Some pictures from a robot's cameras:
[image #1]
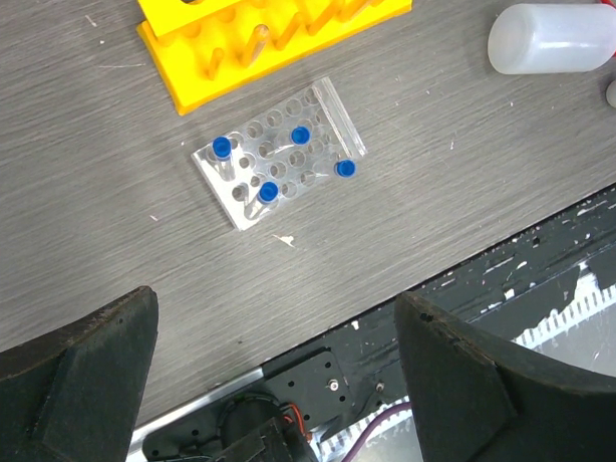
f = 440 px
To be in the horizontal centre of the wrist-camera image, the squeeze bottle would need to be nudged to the left.
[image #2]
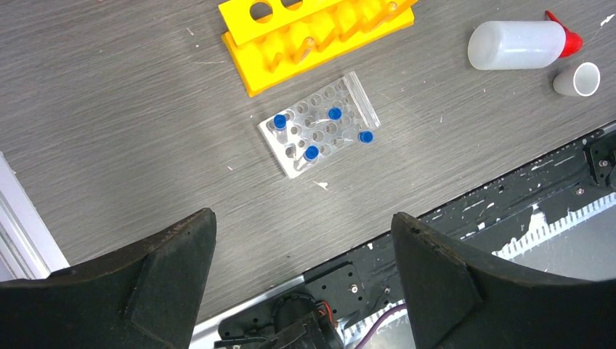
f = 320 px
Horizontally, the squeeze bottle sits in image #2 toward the right.
